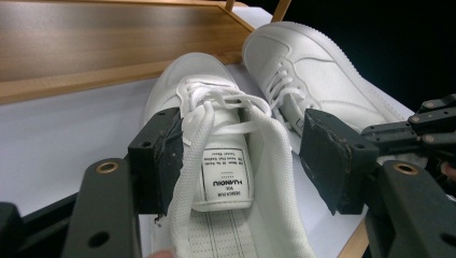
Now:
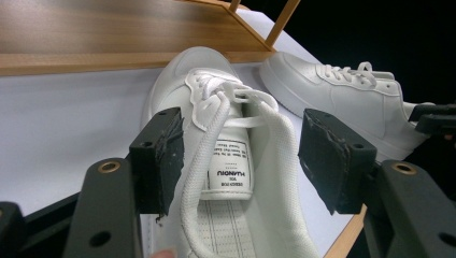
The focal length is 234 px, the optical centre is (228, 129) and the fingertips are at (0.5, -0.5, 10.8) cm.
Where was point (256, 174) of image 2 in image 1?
[255, 180]
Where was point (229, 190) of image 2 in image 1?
[226, 200]
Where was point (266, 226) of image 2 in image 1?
[267, 234]
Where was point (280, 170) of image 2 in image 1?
[275, 177]
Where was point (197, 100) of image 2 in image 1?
[185, 112]
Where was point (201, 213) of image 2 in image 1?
[201, 225]
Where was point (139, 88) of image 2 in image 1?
[136, 101]
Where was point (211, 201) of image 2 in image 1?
[211, 212]
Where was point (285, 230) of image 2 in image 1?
[285, 239]
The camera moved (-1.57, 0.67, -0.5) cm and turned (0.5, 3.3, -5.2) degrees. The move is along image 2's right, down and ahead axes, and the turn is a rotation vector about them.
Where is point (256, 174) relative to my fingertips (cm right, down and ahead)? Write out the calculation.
Same point in image 1: (255, 180)
Lens distortion: small
Corrected for the turn = (255, 180) rotated by (-0.5, -3.3, 5.2) degrees = (237, 184)
Parallax in x = 237 - 256 = -19 px
Pixels from centre = 237 - 228 = 9 px
Depth = (focal length · move right - pixels from centre · move ahead) / parallax = (234 · (-1.57) - 9 · (-0.5)) / (-19) = (-367.38 - (-4.5)) / (-19) = -362.88 / (-19) = 19.1 cm
Right of the camera = (x - centre x) · depth / focal length = (256 - 228) · 19.1 / 234 = 2.3 cm
Down from the camera = (y - centre y) · depth / focal length = (174 - 129) · 19.1 / 234 = 3.7 cm
From the fingertips = (right, down, depth) - fingertips = (2.3, 3.7, 19.1) - (0.5, -0.5, 10.8) = (1.8, 4.2, 8.3) cm
If I closed now, would that point be between the fingertips? no
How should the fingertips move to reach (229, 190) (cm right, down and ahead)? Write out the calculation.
Same point in image 1: (226, 200)
Lens distortion: small
Corrected for the turn = (226, 200) rotated by (-0.5, -3.3, 5.2) degrees = (206, 201)
Parallax in x = 206 - 229 = -23 px
Pixels from centre = 206 - 228 = -22 px
Depth = (focal length · move right - pixels from centre · move ahead) / parallax = (234 · (-1.57) - (-22) · (-0.5)) / (-23) = (-367.38 - 11) / (-23) = -378.38 / (-23) = 16.5 cm
Right of the camera = (x - centre x) · depth / focal length = (229 - 228) · 16.5 / 234 = 0.1 cm
Down from the camera = (y - centre y) · depth / focal length = (190 - 129) · 16.5 / 234 = 4.3 cm
From the fingertips = (right, down, depth) - fingertips = (0.1, 4.3, 16.5) - (0.5, -0.5, 10.8) = (-0.4, 4.8, 5.7) cm
If I closed now, would that point be between the fingertips? no
